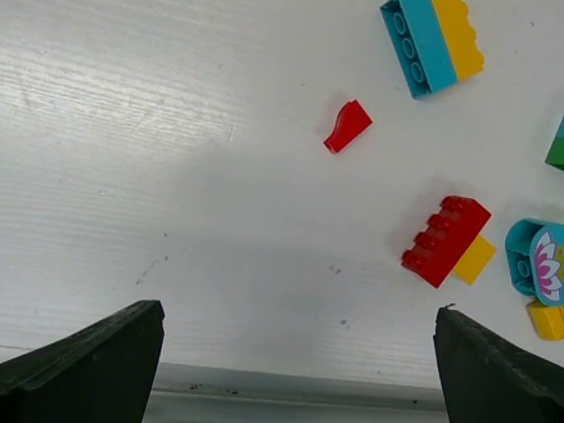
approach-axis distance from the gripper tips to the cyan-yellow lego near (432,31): 0.224 m
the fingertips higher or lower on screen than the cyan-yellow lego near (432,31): lower
